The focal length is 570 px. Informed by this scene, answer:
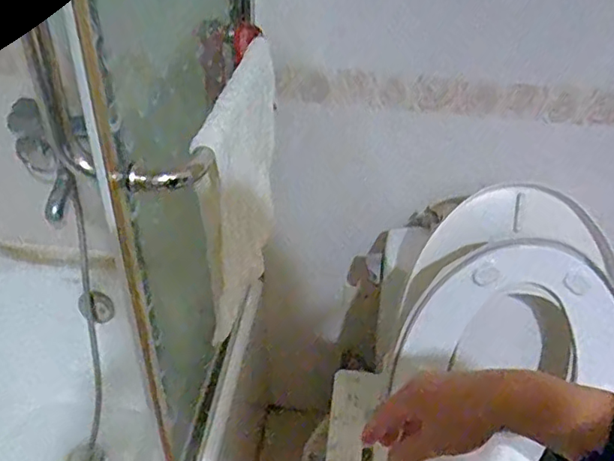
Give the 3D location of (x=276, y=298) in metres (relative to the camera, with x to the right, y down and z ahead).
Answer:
(-0.080, 0.179, 1.511)

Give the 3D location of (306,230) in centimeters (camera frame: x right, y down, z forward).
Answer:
(-0.1, 0.1, 137.4)

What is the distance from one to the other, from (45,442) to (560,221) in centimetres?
121.6

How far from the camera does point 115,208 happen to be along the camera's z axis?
522 mm

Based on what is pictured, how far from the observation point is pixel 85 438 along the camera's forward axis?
54.90 inches

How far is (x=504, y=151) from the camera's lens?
113.3 cm

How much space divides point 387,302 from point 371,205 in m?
0.209

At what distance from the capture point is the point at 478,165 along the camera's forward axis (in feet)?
3.806

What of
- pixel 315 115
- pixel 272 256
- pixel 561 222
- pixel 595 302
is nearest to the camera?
pixel 595 302

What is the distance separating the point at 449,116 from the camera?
1.087 metres

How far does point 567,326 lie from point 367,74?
1.822 feet

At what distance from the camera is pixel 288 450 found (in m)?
1.568

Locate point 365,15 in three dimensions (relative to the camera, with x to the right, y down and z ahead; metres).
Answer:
(0.106, -0.386, 1.027)

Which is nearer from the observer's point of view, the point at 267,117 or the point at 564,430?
the point at 564,430

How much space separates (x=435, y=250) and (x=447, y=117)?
0.254 m

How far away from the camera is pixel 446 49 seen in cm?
94.5

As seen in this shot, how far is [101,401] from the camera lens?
1.415 meters

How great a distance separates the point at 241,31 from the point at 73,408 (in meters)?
1.004

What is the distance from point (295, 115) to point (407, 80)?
0.231m

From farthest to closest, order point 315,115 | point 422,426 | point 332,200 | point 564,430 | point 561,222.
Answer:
1. point 332,200
2. point 315,115
3. point 561,222
4. point 422,426
5. point 564,430

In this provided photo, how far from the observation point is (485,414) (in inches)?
17.65

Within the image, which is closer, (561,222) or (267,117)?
(267,117)

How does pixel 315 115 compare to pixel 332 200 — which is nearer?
pixel 315 115
